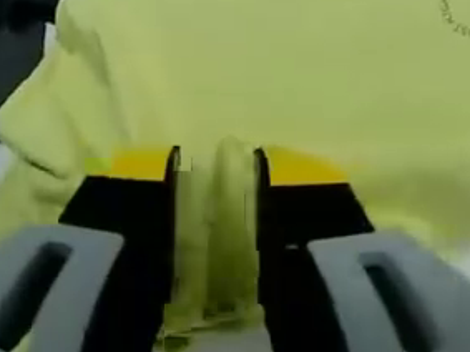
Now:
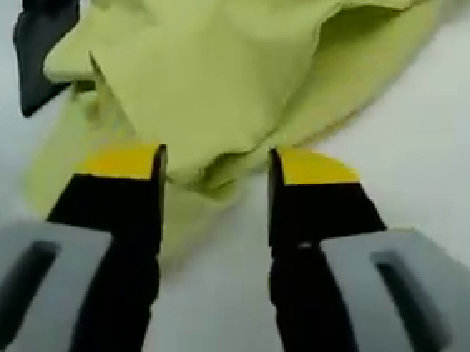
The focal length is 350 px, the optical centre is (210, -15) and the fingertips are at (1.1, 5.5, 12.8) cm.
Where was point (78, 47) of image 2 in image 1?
[33, 104]
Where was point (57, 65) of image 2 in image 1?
[5, 127]
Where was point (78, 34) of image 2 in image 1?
[36, 83]
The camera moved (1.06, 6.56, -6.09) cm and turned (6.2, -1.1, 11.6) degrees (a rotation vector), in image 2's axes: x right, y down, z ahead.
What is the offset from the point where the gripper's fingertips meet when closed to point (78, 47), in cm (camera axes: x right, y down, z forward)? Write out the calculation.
In image 1: (33, 104)
Lens distortion: too large to triangulate
Depth by eye ≈ 23.6 cm
Right of the camera ≈ -9.4 cm
Down from the camera ≈ 4.5 cm
Offset = (right, down, depth) - fingertips = (-9.4, 4.5, 23.6) - (1.1, 5.5, 12.8) = (-10.5, -1.0, 10.8) cm
Between the fingers? no
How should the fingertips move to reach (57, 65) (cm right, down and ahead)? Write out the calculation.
In image 1: (5, 127)
Lens distortion: too large to triangulate
Depth by eye ≈ 22.3 cm
Right of the camera ≈ -10.7 cm
Down from the camera ≈ 5.6 cm
Offset = (right, down, depth) - fingertips = (-10.7, 5.6, 22.3) - (1.1, 5.5, 12.8) = (-11.8, 0.1, 9.5) cm
Between the fingers? no
